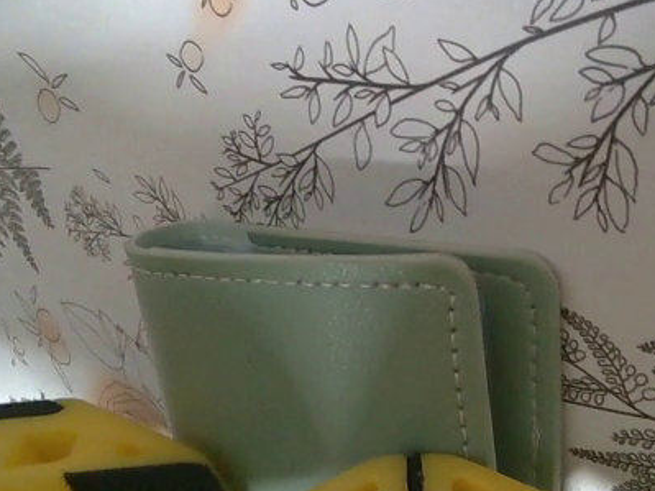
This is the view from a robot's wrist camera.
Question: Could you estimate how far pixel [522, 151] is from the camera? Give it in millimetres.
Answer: 84 millimetres

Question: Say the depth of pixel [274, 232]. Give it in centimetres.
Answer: 11.8 centimetres

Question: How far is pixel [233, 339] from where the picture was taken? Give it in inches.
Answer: 4.1 inches

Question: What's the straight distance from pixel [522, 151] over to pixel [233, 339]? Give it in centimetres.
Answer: 5.3 centimetres

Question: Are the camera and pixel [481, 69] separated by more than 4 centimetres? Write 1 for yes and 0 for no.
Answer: 1

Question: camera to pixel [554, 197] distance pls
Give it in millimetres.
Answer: 83 millimetres

